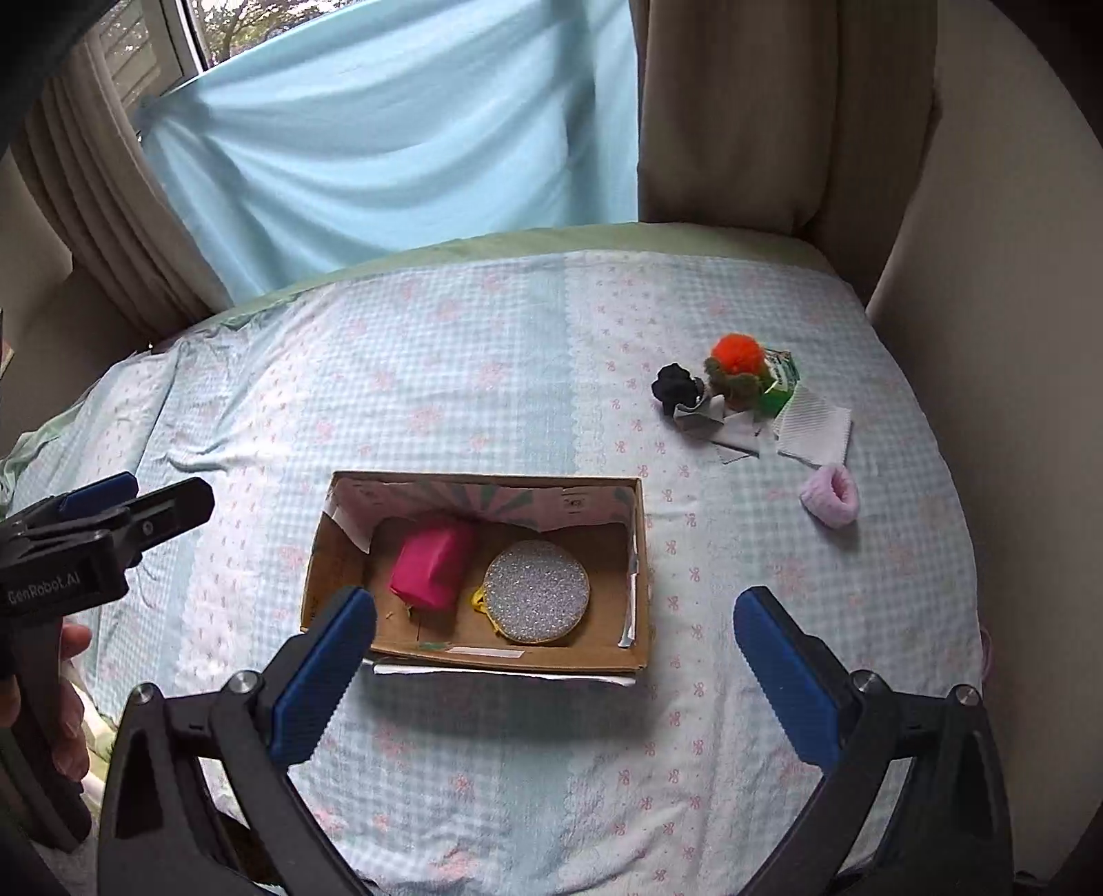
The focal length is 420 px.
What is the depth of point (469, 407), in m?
0.549
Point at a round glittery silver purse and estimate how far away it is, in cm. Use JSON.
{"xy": [536, 591], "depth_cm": 41.0}
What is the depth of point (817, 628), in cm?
36.5
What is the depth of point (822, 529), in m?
0.413
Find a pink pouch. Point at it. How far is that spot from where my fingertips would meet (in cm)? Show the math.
Where the fingertips would meet: pixel (556, 588), depth ≈ 12.9 cm
Pink pouch: pixel (435, 562), depth ≈ 40.8 cm
Forward = object depth - fingertip depth = 40.8 - 12.9 = 27.9 cm
Right of the fingertips ≈ -11.9 cm
Down from the fingertips ≈ 5.5 cm
Total distance = √(forward² + right² + down²) = √(27.9² + (-11.9)² + 5.5²) = 30.8 cm
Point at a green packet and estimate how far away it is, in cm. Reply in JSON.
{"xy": [783, 387], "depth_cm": 46.8}
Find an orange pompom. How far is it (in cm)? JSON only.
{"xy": [738, 353], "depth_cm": 46.9}
